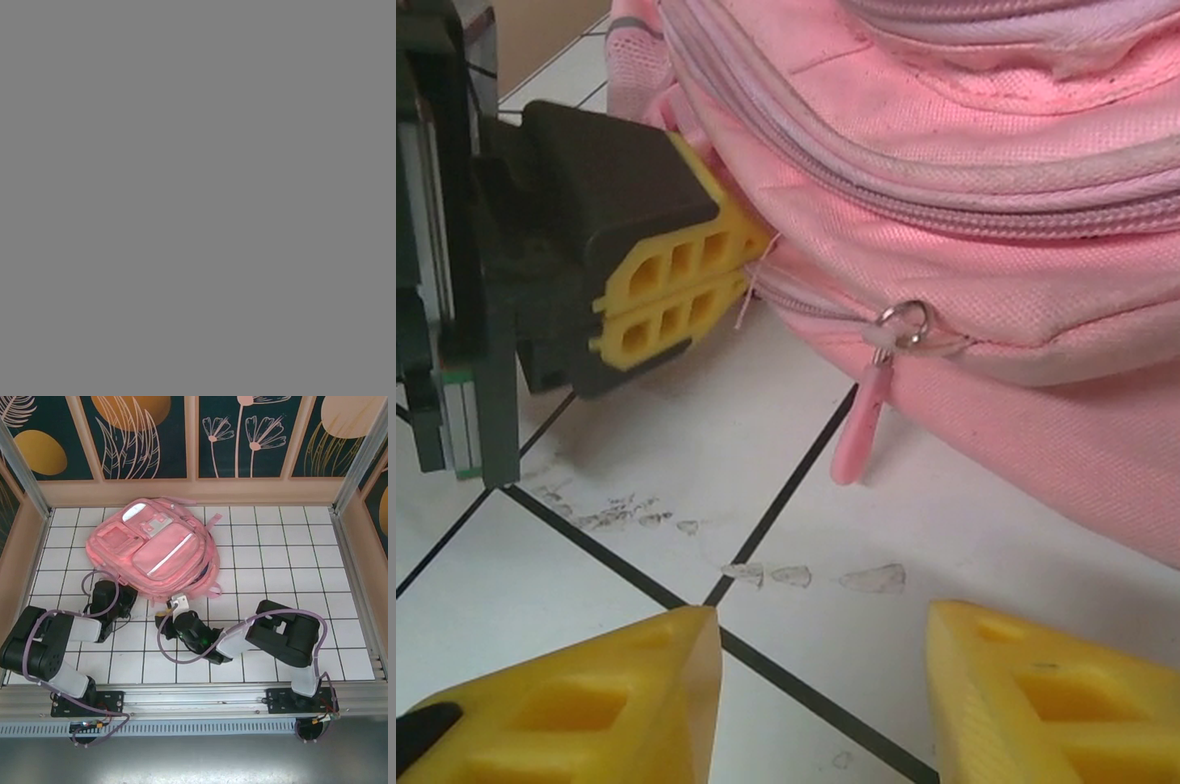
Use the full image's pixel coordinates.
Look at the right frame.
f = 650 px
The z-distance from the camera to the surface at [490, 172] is 0.145 m.
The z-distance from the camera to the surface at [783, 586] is 0.157 m.
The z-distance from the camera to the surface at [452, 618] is 0.188 m.
